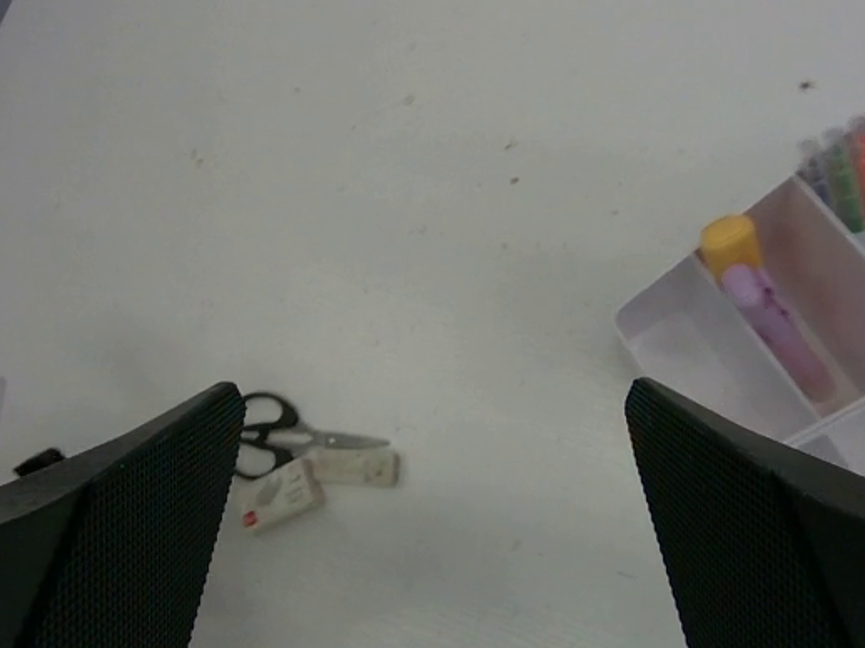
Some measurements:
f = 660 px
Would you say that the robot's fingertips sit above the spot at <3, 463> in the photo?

yes

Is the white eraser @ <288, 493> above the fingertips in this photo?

no

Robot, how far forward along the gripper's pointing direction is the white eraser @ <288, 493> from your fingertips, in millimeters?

approximately 89 mm

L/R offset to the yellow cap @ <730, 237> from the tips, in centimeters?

right by 12.7 cm

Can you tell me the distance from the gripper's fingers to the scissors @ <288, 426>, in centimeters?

approximately 31.6 cm

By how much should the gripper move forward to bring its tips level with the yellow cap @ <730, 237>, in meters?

approximately 0.121 m

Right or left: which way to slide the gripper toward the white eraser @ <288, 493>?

left

